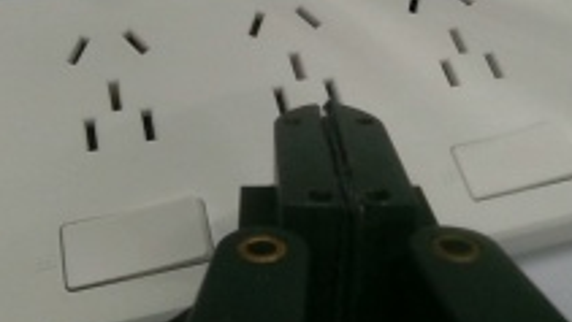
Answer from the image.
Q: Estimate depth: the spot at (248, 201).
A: 8.9 cm
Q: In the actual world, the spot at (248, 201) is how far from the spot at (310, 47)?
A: 6.8 cm
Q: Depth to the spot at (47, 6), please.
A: 14.2 cm
